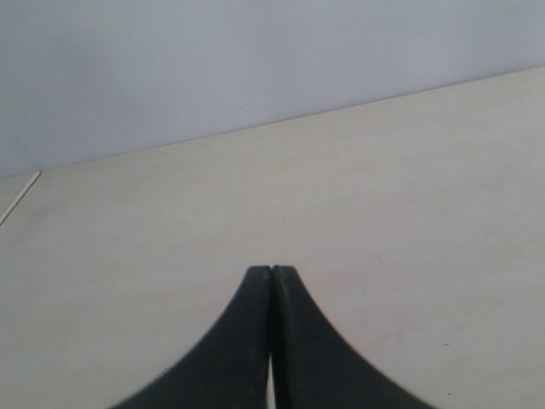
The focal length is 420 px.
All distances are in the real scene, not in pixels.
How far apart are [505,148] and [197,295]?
0.375m

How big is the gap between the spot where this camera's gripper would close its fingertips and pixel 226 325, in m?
0.038

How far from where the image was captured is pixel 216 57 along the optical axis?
0.611 m

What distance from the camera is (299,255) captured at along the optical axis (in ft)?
1.327

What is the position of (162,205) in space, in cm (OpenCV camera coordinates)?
(-14.0, 2.6, 53.8)

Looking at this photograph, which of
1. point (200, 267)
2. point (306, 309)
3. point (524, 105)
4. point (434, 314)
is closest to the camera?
point (306, 309)

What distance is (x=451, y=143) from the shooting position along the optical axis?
516 millimetres

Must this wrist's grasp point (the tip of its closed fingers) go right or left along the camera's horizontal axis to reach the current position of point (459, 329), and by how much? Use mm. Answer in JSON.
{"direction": "right", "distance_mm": 134}

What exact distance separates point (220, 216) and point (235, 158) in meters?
0.142

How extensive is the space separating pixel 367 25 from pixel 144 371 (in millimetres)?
520

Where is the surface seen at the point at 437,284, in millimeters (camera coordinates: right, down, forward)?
(135, 80, 342)

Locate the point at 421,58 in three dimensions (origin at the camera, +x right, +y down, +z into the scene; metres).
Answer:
(0.229, -0.193, 0.642)

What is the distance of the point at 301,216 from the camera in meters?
0.457

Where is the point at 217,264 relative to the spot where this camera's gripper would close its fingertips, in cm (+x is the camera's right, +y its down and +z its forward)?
(-5.5, 4.7, 30.0)

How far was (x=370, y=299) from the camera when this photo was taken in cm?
34.4

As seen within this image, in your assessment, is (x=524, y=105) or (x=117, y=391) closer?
(x=117, y=391)

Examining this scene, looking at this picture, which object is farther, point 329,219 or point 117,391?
point 329,219

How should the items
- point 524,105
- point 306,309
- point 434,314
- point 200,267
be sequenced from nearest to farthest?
point 306,309
point 434,314
point 200,267
point 524,105

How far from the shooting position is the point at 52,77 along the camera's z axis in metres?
0.606

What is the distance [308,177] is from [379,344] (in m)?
0.250

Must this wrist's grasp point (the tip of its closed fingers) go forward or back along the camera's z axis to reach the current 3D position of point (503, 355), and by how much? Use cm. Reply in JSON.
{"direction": "forward", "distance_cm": 16.2}

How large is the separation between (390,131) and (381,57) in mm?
134

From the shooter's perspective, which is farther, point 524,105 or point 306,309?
point 524,105

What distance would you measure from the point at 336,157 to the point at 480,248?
0.226 metres

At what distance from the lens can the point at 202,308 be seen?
37.3 cm

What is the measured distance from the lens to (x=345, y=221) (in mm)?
433

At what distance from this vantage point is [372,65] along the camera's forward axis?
0.642 metres
